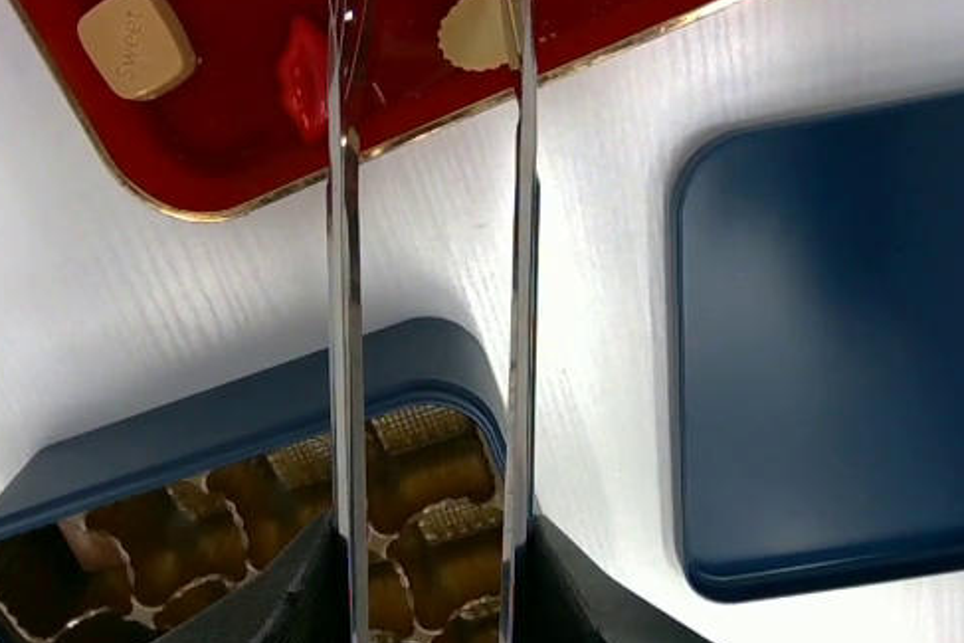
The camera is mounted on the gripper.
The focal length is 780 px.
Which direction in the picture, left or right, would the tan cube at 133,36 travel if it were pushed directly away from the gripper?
left
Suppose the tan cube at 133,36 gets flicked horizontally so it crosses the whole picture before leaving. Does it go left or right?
right
